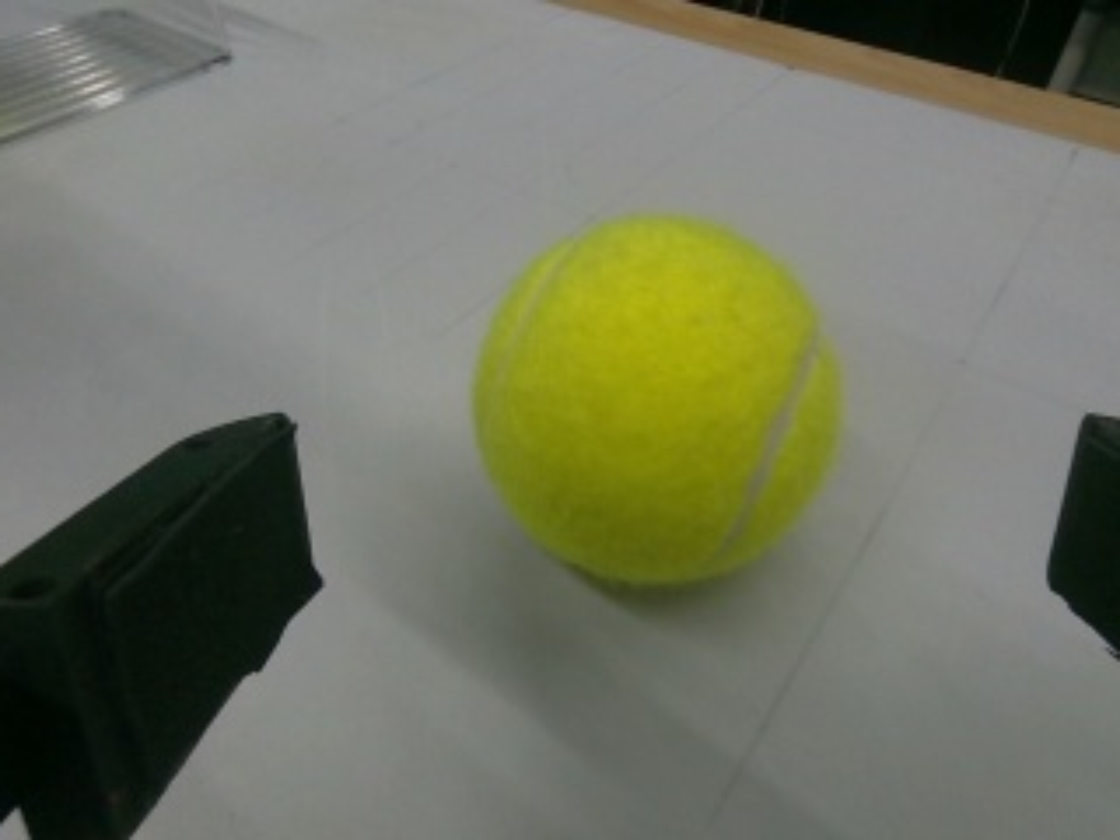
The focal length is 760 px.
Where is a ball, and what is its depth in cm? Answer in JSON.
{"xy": [656, 400], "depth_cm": 10.9}
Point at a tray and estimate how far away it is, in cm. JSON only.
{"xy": [47, 82], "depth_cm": 30.1}
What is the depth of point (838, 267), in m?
0.227
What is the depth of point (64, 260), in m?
0.223
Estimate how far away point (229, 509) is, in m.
0.073
